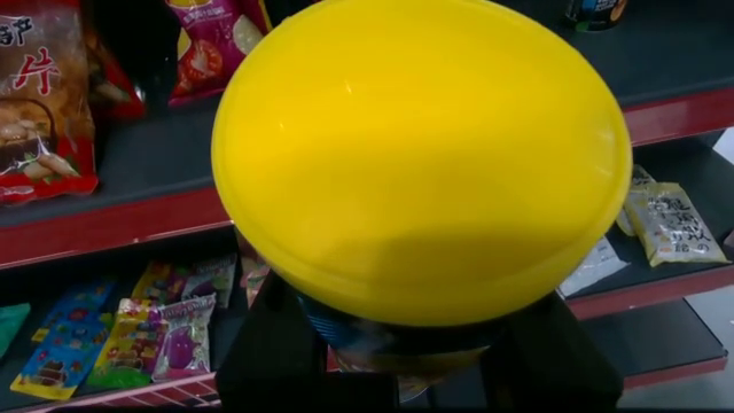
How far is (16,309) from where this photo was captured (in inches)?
30.04

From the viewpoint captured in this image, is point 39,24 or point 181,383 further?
point 181,383

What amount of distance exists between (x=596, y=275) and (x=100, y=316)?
0.978 meters

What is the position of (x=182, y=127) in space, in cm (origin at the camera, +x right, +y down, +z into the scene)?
(-21.6, -10.3, 42.1)

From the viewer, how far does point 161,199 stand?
33.9 cm

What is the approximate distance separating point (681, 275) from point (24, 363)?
1245 mm

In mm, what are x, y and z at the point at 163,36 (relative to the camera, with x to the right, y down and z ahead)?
(-289, -254, 507)

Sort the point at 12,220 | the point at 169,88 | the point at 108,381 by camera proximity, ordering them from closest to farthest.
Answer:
the point at 12,220 < the point at 169,88 < the point at 108,381

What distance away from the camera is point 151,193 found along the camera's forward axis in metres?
0.341

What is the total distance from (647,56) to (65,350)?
3.442 feet

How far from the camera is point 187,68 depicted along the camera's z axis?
43.3cm

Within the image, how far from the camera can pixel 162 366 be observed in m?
0.658

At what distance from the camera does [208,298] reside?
2.308ft

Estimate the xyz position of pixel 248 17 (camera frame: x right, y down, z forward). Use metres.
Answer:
(-0.145, -0.238, 0.433)

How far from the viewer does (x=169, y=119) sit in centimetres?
43.8

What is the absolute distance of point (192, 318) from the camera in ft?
2.221

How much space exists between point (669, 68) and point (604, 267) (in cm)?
41.0

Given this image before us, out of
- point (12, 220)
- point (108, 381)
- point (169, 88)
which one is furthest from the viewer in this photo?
point (108, 381)

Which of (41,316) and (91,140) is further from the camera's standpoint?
(41,316)

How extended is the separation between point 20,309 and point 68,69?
0.659m

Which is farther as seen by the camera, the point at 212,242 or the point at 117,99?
the point at 212,242

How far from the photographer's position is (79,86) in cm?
39.4

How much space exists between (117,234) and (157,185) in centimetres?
6.2
